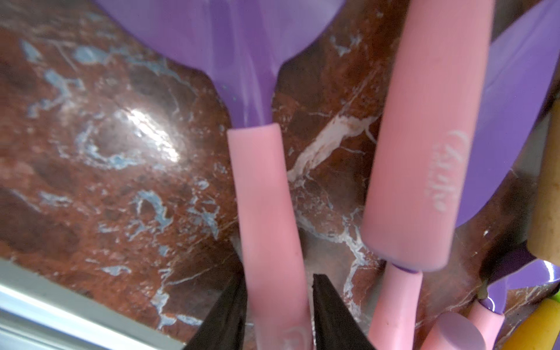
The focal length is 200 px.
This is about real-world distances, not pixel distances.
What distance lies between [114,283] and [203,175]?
5.8 centimetres

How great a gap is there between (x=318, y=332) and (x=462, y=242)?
11.7 cm

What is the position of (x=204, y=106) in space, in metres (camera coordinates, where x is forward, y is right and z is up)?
(0.065, -0.025, 0.021)

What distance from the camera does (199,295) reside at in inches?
3.68

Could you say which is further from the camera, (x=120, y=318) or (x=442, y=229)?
(x=120, y=318)

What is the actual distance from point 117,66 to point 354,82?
0.252 feet

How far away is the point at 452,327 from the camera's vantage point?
132 millimetres

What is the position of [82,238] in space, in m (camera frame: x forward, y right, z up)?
(0.071, -0.072, -0.022)

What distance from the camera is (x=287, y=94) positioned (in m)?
0.07

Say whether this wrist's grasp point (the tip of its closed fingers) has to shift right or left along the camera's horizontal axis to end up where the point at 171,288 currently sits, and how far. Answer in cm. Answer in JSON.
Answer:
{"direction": "left", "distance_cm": 4.9}

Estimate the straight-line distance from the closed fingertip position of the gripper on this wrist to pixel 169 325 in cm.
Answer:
5.7

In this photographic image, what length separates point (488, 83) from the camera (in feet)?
0.23

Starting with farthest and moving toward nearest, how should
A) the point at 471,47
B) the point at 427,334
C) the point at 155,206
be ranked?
the point at 427,334 → the point at 155,206 → the point at 471,47

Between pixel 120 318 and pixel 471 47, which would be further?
pixel 120 318

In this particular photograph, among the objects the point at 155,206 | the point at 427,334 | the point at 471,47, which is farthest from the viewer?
the point at 427,334

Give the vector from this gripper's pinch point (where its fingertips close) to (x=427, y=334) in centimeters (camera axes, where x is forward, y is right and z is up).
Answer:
(5.6, 11.6, -6.7)

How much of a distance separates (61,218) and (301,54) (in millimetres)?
98

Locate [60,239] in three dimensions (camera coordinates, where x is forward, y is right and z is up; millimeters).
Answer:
(70, -78, -22)

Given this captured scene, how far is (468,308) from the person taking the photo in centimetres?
16.5

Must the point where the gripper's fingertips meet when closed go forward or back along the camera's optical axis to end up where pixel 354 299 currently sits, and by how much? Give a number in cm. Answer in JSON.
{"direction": "forward", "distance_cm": 2.7}

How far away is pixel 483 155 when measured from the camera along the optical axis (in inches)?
3.54

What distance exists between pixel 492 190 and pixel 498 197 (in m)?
0.03

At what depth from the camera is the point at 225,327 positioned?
65 millimetres

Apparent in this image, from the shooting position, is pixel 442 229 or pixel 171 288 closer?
pixel 442 229

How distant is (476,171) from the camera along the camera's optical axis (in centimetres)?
9.4

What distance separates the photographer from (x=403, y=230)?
5.6cm

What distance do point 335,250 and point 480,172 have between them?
3.08 inches
